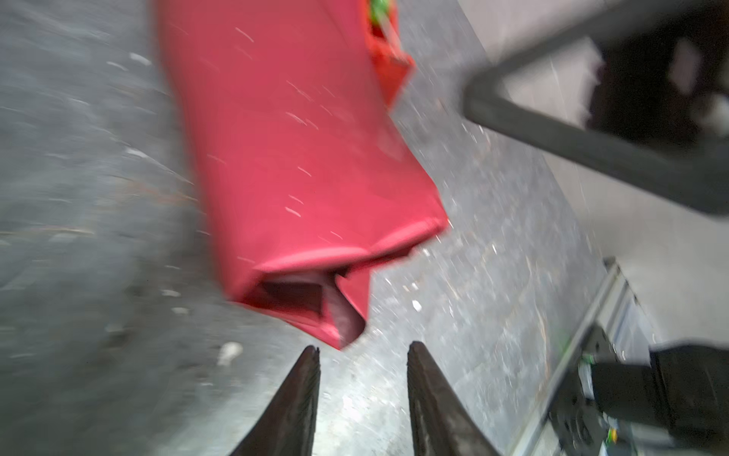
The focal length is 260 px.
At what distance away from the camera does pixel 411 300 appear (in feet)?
0.807

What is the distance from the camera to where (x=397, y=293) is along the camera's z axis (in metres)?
0.242

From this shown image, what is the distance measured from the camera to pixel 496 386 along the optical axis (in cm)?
26.1

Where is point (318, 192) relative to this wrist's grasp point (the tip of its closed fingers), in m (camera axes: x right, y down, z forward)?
(-0.025, -0.064, 0.047)

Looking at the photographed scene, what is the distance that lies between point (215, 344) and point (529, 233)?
1.405 ft

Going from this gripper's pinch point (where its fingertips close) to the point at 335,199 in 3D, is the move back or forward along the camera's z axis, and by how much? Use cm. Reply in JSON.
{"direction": "forward", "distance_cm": 5.0}

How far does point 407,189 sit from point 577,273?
1.424 ft

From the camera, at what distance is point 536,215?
0.428 metres

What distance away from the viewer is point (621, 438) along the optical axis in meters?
0.312

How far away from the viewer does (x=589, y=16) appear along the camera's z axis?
7.2cm

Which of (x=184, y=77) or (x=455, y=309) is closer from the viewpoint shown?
(x=184, y=77)

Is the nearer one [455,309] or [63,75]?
[63,75]

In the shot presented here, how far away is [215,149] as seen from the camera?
12.9 cm

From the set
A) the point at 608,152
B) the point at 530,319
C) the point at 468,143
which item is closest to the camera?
the point at 608,152

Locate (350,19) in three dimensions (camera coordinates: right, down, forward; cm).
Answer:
(-1.1, -14.8, 20.5)

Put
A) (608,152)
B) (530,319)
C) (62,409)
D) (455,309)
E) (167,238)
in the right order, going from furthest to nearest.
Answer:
(530,319) → (455,309) → (167,238) → (62,409) → (608,152)

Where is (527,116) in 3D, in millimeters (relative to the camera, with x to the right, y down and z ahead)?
(57, -33, 89)

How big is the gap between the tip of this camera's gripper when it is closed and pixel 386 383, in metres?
0.137

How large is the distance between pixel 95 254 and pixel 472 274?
32.7cm

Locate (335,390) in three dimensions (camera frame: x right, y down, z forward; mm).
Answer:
(-21, 119, 186)

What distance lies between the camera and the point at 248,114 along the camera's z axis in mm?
139

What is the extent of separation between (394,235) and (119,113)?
0.209 meters

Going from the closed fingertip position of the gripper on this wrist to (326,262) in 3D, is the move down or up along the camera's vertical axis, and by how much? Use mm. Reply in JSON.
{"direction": "up", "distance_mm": 29}

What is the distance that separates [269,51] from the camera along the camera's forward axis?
0.159 metres

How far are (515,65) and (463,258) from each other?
245 millimetres

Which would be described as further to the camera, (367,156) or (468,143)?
(468,143)
